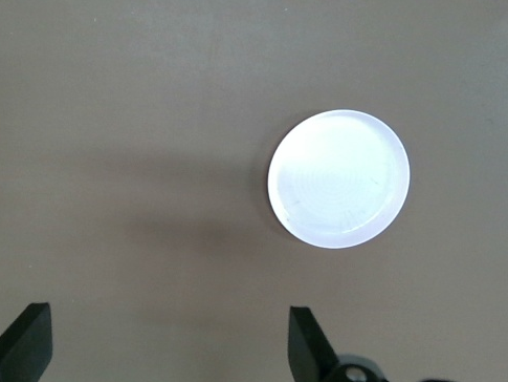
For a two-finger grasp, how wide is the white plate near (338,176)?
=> 0.186 meters
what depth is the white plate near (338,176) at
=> 0.543 meters
